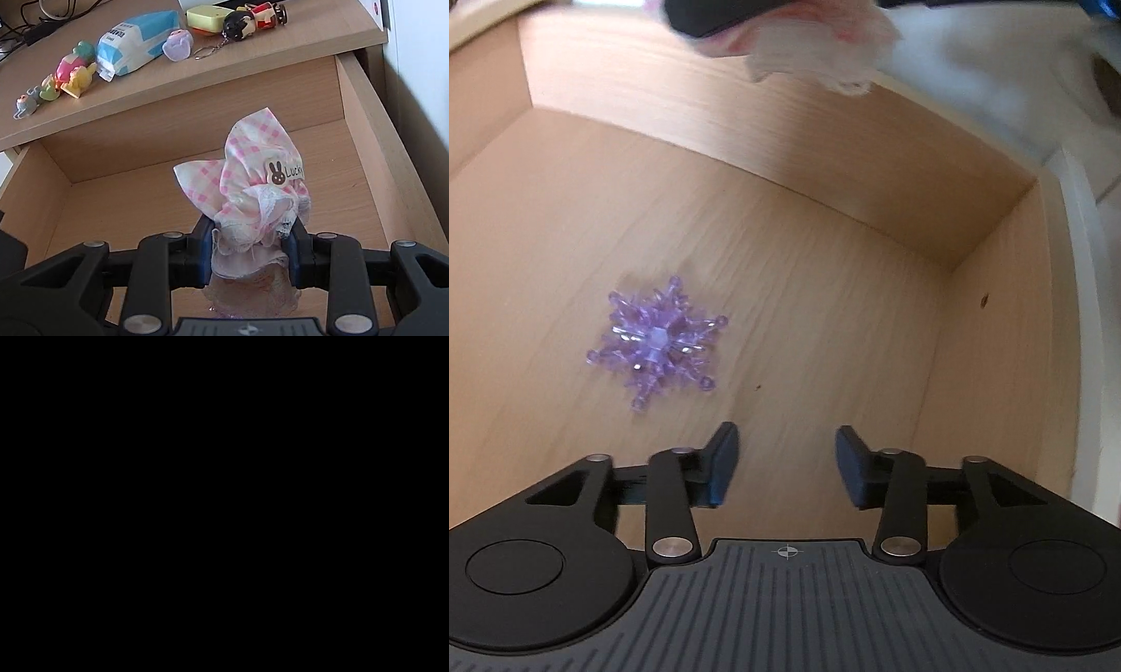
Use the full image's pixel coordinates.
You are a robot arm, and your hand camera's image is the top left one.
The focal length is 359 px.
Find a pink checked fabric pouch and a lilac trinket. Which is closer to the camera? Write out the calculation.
Pink checked fabric pouch: at (260, 195), depth ≈ 12.3 cm
Lilac trinket: at (179, 46), depth ≈ 35.5 cm
Comparison: 12.3 < 35.5
Closer to the camera: pink checked fabric pouch
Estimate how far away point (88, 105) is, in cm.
35.9
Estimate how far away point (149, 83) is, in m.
0.350
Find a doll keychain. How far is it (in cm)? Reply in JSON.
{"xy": [251, 22], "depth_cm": 34.5}
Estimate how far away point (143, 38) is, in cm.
37.4
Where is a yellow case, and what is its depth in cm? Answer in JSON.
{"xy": [207, 18], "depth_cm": 36.6}
